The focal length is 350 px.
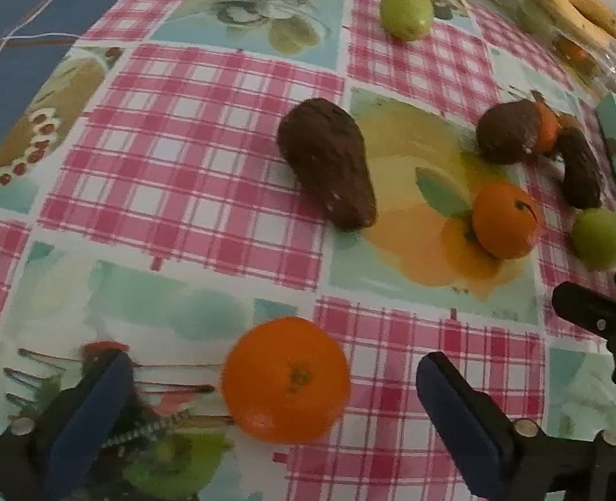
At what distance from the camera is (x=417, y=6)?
0.607 feet

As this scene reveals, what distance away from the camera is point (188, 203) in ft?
0.435

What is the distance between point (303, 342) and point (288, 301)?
33mm

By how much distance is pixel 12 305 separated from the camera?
0.326ft

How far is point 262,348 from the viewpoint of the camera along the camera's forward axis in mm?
92

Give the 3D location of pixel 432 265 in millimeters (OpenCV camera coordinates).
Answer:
(54, 6, 146)

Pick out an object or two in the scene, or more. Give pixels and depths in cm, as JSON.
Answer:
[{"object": "bench", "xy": [210, 122], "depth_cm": 15.0}]

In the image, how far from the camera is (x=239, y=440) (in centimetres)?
10.3

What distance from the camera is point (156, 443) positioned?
0.096m

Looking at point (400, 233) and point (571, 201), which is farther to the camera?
point (571, 201)

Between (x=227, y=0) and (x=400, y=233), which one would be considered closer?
(x=400, y=233)

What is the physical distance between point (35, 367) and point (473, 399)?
0.142m

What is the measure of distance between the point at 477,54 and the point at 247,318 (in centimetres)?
26.7

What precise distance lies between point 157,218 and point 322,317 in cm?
7.4

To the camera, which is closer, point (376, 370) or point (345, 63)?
point (376, 370)

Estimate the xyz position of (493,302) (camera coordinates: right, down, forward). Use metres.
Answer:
(0.086, 0.024, 0.146)

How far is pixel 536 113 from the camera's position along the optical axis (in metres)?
0.159

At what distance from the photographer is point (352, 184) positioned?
128mm
